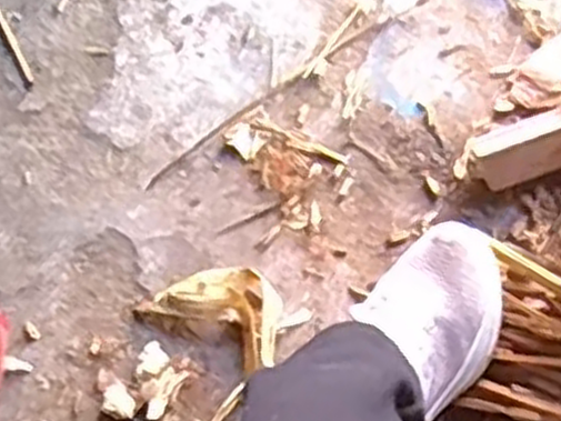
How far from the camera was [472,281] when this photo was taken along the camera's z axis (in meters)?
0.684

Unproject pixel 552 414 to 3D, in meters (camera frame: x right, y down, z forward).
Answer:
(0.207, 0.156, 0.660)

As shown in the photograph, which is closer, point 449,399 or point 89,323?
point 449,399

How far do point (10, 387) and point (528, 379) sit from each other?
1.407 ft

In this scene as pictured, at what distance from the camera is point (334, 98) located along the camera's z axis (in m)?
0.858

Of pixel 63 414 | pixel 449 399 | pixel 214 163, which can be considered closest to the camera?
pixel 449 399

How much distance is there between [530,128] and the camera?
2.567 ft

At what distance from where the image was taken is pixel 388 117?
2.781 ft

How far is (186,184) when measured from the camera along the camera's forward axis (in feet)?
2.729

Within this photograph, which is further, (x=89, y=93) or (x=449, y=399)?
(x=89, y=93)

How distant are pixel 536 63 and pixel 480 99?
66mm

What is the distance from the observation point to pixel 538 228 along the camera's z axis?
2.557ft

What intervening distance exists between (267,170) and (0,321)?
266 millimetres

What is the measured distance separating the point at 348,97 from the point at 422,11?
0.121m

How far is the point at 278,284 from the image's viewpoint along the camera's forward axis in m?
0.796

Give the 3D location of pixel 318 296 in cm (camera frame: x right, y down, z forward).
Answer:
(3.4, 7.6, 78.9)

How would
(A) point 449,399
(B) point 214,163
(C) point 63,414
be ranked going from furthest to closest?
(B) point 214,163, (C) point 63,414, (A) point 449,399

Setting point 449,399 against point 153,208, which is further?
point 153,208

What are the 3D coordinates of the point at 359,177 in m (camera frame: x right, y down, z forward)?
(0.074, -0.031, 0.823)

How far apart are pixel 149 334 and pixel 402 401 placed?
284 millimetres

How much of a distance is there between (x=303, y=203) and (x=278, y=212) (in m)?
0.025

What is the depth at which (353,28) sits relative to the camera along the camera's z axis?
34.73 inches

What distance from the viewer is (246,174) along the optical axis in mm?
830
